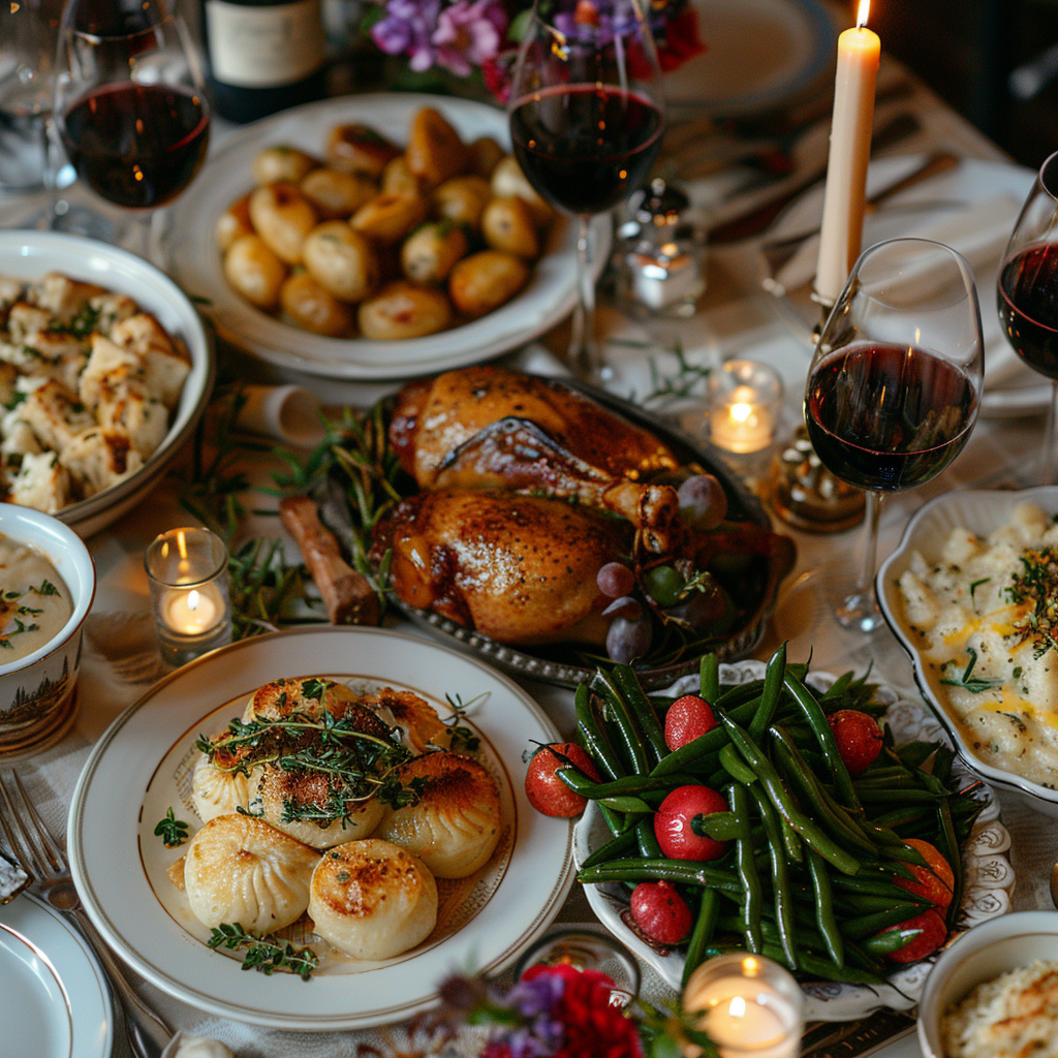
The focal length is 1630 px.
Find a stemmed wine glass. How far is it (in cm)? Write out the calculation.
Position in the image: (896, 382)
Edge pixels: (848, 626), (922, 239)
Apparent size = sqrt((922 - 848)^2 + (626 - 239)^2) = 394 px
Real size: about 21.1 cm
Depth = focal length * real size / apparent size = 1630 * 21.1 / 394 = 87.3 cm
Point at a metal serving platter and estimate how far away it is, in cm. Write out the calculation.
Position in the image: (647, 674)
Edge pixels: (497, 667), (739, 480)
Apparent size = sqrt((739 - 497)^2 + (667 - 480)^2) = 306 px
Real size: about 17.8 cm
Depth = focal length * real size / apparent size = 1630 * 17.8 / 306 = 94.8 cm
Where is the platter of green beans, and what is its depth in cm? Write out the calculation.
Position in the image: (784, 827)
Edge pixels: (562, 769), (1006, 906)
Apparent size = sqrt((1006 - 562)^2 + (906 - 769)^2) = 465 px
Real size: about 23.1 cm
Depth = focal length * real size / apparent size = 1630 * 23.1 / 465 = 81.0 cm
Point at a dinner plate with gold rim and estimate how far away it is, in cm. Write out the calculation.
Position in the image: (340, 982)
Edge pixels: (69, 838), (568, 830)
Apparent size = sqrt((568 - 69)^2 + (838 - 830)^2) = 499 px
Real size: about 25.7 cm
Depth = focal length * real size / apparent size = 1630 * 25.7 / 499 = 83.9 cm
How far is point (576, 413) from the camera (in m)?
1.018
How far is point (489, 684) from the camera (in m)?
0.919
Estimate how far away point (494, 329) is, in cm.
117.3
